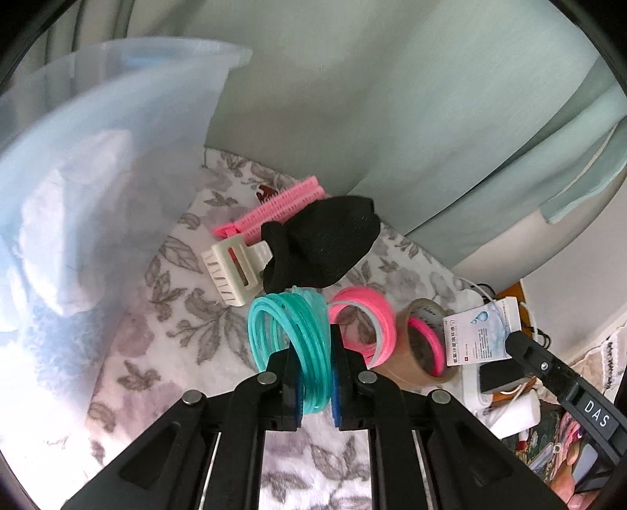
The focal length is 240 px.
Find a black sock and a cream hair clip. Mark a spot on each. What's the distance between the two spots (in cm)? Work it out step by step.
Black sock: pixel (325, 243), depth ≈ 16.5 cm
Cream hair clip: pixel (235, 270), depth ≈ 17.5 cm
Gap in the image plane ≈ 7.0 cm
Depth gap = 17.5 - 16.5 = 1.0 cm
Total distance = √(gap in the image plane² + depth gap²) = √(7.0² + 1.0²) = 7.1 cm
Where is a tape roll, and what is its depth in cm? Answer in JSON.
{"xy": [421, 341], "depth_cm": 19.1}
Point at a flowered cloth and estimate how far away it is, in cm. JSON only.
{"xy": [165, 314], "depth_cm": 16.4}
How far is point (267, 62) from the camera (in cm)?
16.9
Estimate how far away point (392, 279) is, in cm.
29.2
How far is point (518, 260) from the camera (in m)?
0.320
